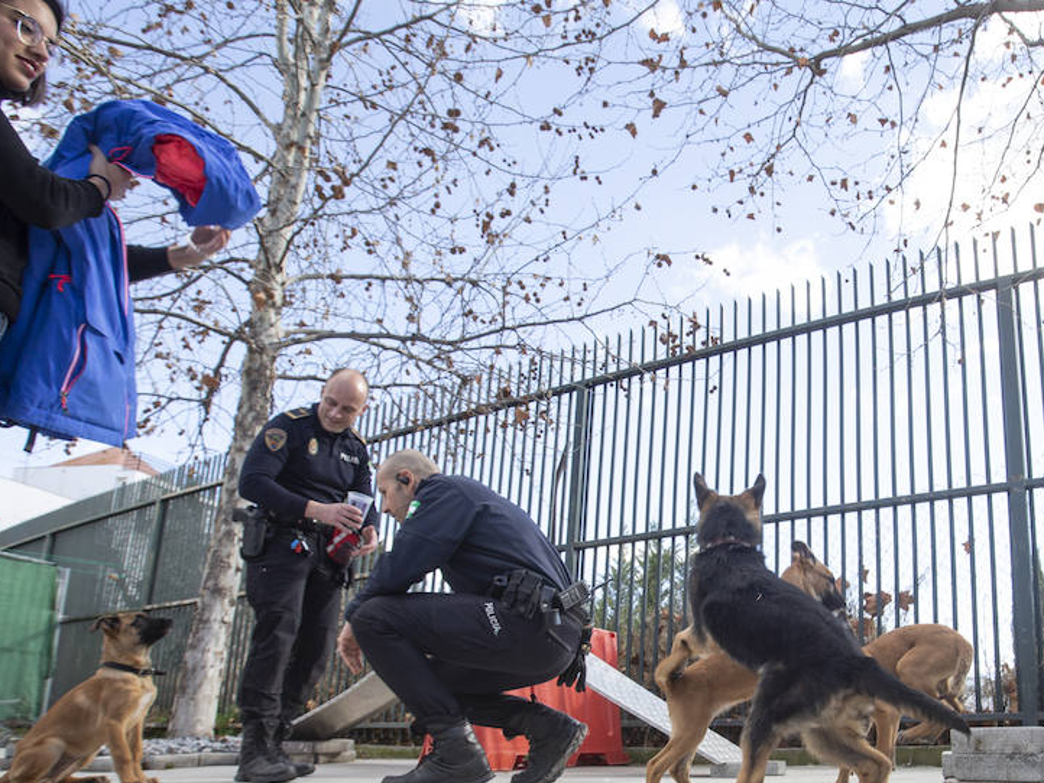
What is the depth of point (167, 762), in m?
6.207
